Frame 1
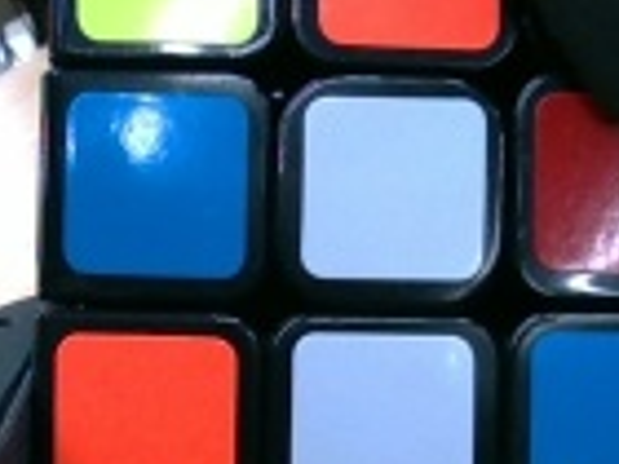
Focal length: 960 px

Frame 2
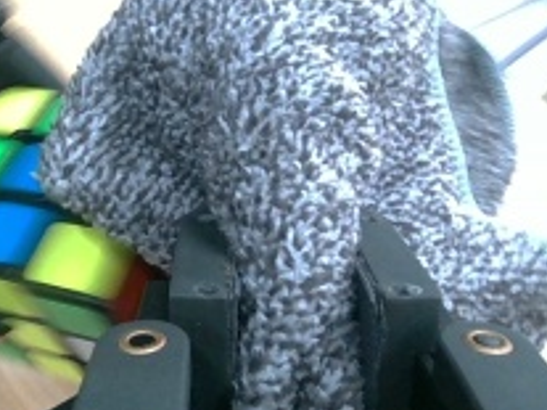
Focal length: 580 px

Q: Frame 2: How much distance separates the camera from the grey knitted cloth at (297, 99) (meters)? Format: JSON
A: {"estimate_m": 0.082}
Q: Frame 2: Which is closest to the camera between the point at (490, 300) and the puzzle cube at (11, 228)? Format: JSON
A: {"estimate": "point at (490, 300)"}
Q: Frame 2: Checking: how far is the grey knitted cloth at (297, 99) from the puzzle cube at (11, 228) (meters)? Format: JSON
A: {"estimate_m": 0.092}
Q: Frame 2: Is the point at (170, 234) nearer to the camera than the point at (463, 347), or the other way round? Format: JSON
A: {"estimate": "point at (463, 347)"}
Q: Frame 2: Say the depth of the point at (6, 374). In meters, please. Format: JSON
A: {"estimate_m": 0.197}
